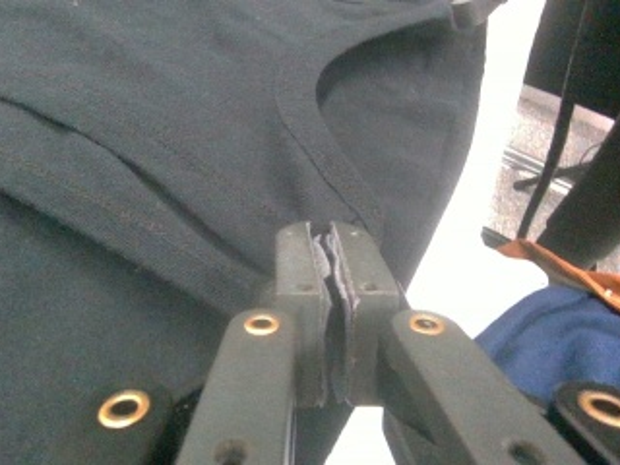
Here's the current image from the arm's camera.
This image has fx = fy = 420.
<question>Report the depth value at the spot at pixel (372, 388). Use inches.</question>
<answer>3.2 inches</answer>
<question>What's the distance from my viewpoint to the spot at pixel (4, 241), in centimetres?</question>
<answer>10.5 centimetres</answer>
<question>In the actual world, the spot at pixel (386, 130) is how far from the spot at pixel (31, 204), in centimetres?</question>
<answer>14.7 centimetres</answer>
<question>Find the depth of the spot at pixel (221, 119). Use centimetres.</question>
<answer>17.0 centimetres</answer>
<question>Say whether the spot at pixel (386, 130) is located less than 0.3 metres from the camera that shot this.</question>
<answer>yes</answer>
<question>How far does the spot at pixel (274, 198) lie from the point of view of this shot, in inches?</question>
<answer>6.1 inches</answer>
